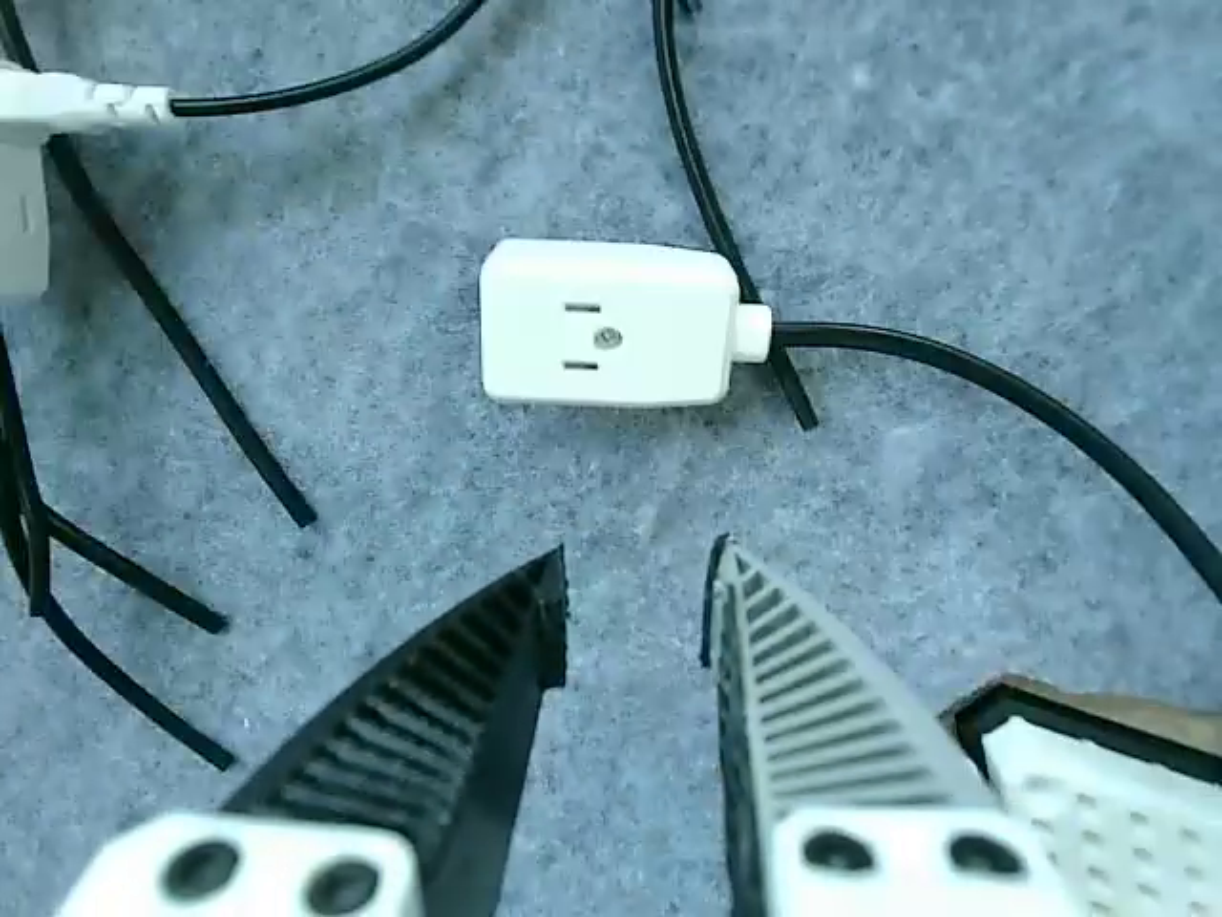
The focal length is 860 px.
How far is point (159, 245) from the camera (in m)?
0.200
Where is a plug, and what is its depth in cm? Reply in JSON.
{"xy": [587, 323], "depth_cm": 15.5}
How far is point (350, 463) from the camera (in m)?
0.206
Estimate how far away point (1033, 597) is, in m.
0.186
